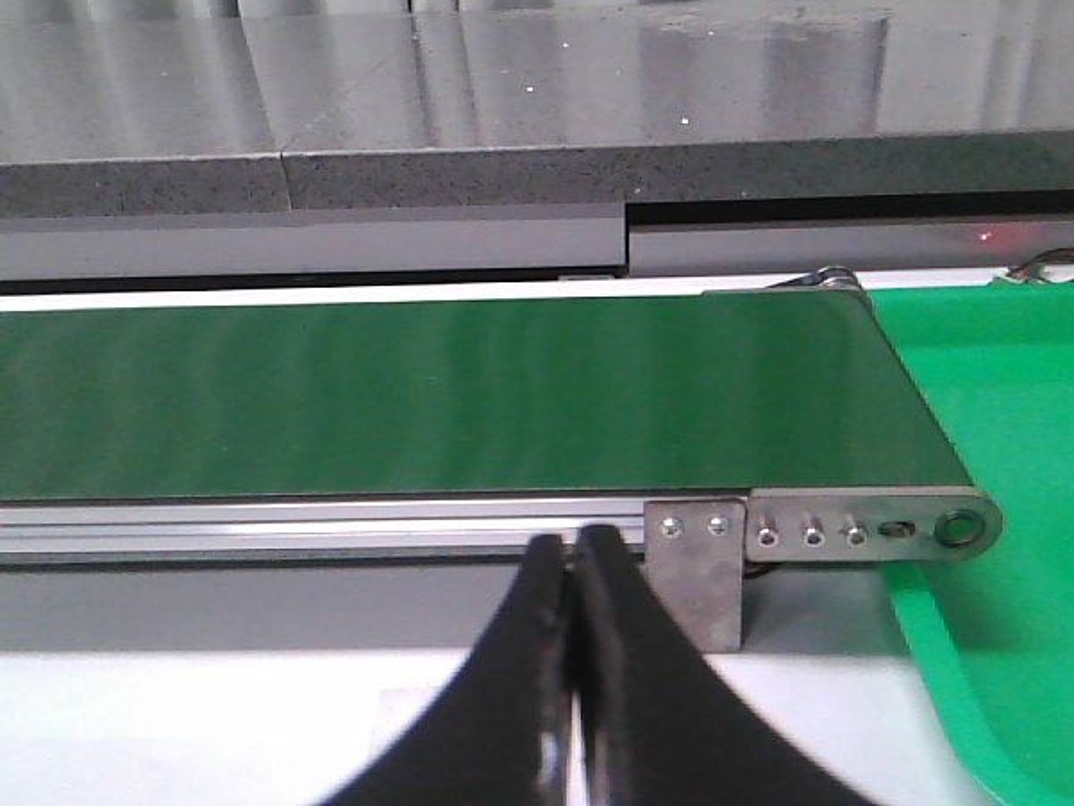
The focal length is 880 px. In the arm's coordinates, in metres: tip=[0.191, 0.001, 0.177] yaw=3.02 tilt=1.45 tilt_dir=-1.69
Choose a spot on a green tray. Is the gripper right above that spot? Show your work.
Green tray: pixel (1026, 635)
Spot straight below the gripper: below the picture
Offset right in the picture ≈ 0.156 m
Offset up in the picture ≈ 0.148 m
Picture right, in the arm's axes = (cos(yaw), sin(yaw)) = (cos(3.02), sin(3.02)) = (-0.993, 0.121)
Picture up, in the arm's axes = (-sin(yaw), cos(yaw)) = (-0.121, -0.993)
Move = offset right · picture right + offset up · picture up = 0.156 · (-0.993, 0.121) + 0.148 · (-0.121, -0.993) = (-0.173, -0.128) m
New position = tip + move = (0.191, 0.001) + (-0.173, -0.128) = (0.018, -0.127) m
Length of the move = √((-0.173)² + (-0.128)²) = 0.215 m
Lined up (within 0.02 m)? 0.215 ≥ 0.02, so no
